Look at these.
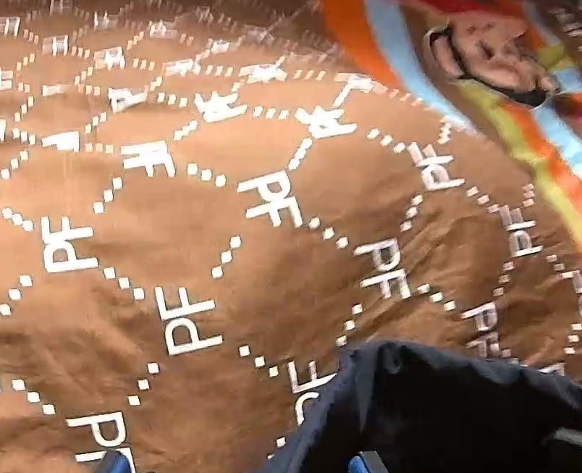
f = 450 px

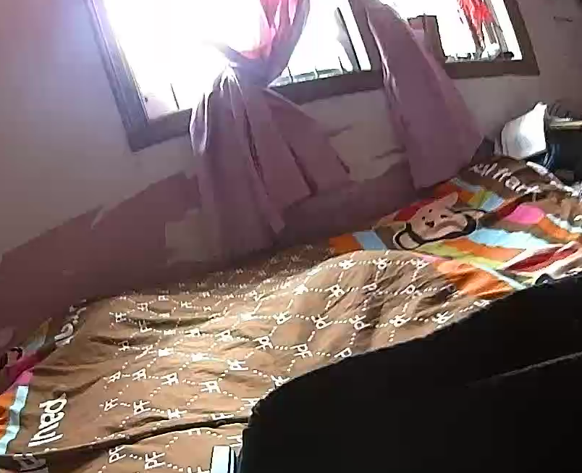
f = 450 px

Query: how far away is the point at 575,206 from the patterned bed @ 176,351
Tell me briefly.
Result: Somewhere around 120.8 centimetres.
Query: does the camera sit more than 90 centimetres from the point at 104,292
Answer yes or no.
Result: yes
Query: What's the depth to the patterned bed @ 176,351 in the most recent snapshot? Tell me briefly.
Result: Somewhere near 72.7 centimetres.
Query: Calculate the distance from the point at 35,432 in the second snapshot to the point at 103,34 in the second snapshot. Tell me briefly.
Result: 118.3 centimetres
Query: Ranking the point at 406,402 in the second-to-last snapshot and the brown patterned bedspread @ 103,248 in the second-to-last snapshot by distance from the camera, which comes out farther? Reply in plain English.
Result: The brown patterned bedspread @ 103,248 in the second-to-last snapshot, by depth.
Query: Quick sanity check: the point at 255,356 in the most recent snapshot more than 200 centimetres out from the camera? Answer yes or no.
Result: no
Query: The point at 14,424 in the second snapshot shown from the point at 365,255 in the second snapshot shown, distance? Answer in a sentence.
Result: I'd say 76.6 centimetres.
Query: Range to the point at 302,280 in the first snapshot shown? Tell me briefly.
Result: 19.9 centimetres, roughly.
